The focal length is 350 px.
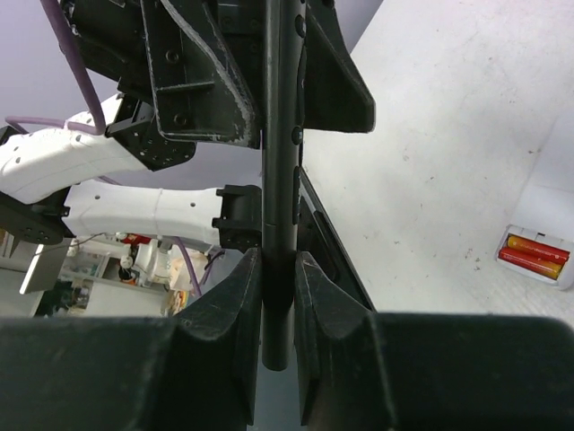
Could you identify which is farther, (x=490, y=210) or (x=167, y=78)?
(x=490, y=210)

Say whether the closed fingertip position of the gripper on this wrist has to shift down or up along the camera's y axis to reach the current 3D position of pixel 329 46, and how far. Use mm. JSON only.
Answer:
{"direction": "up", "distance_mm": 94}

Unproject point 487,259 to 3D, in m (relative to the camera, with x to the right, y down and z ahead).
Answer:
(0.173, 0.038, 0.299)

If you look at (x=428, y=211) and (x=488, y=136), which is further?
(x=428, y=211)

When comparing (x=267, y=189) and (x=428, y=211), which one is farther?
(x=428, y=211)

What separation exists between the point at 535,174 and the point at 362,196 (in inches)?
8.67

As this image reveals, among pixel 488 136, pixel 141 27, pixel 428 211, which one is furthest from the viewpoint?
pixel 428 211

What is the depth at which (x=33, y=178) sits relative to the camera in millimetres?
372

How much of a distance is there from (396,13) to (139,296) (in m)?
2.795

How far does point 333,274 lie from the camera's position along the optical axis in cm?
45.9

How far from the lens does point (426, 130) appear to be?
0.407 metres

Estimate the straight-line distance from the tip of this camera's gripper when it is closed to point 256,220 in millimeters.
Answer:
312

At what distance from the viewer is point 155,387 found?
1.23 inches

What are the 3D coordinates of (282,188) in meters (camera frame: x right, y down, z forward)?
(-0.001, -0.009, 0.125)

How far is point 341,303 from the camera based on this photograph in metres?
0.089

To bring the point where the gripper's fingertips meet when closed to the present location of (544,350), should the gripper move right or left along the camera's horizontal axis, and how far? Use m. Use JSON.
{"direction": "right", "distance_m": 0.027}

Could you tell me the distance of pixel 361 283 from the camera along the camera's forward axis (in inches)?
16.68

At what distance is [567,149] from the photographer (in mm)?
264

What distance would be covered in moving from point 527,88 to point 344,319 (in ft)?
1.127

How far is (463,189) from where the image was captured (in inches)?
13.44

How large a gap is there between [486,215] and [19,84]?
0.712 m

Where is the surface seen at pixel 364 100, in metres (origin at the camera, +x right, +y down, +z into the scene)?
(0.033, -0.047, 0.146)

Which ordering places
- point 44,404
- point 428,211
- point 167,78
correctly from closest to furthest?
point 44,404 < point 167,78 < point 428,211

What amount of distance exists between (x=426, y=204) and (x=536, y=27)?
19.1 cm

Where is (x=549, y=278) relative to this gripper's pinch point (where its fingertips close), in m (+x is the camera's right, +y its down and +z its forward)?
(0.187, 0.026, 0.094)

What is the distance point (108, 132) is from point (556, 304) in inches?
14.98

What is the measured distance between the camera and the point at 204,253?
856mm
